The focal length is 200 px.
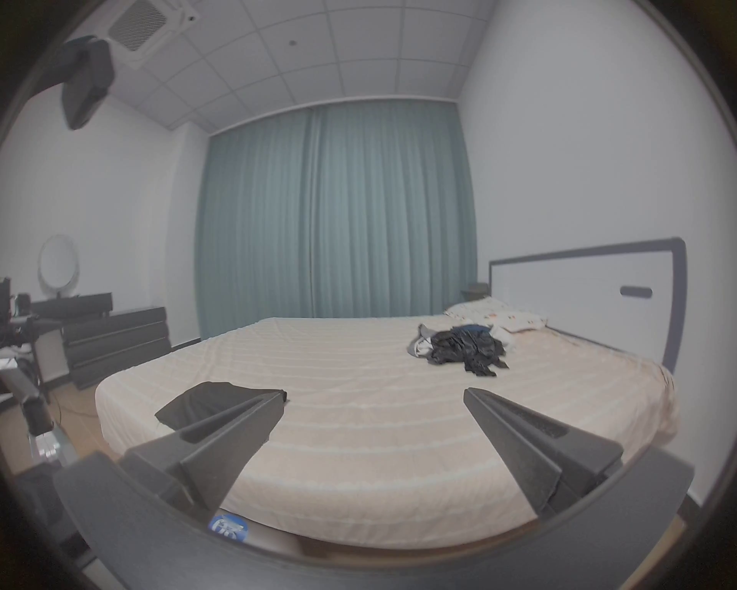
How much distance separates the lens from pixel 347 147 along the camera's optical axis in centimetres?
152.6

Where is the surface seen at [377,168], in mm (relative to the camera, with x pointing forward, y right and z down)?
(1567, 81, -1115)

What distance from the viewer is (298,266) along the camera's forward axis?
1.604m

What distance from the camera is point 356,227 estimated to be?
158.5 centimetres

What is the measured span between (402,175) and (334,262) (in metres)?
0.965

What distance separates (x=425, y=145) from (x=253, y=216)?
5.522 feet

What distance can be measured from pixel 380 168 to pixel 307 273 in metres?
1.118

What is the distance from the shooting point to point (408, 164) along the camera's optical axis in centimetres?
158.7

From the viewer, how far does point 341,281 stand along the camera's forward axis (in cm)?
160.6

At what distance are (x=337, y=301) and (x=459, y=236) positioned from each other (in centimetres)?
119.5

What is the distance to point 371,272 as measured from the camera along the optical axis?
1644 millimetres

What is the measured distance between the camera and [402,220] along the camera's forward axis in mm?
1609

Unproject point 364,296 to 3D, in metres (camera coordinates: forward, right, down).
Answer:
(1.667, -0.032, 0.003)

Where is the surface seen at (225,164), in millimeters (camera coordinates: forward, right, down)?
(1428, -1379, -1259)

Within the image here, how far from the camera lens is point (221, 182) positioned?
143.9cm

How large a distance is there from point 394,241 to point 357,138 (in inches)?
40.37

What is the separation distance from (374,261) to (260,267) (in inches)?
38.76

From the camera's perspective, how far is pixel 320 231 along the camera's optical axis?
1577mm
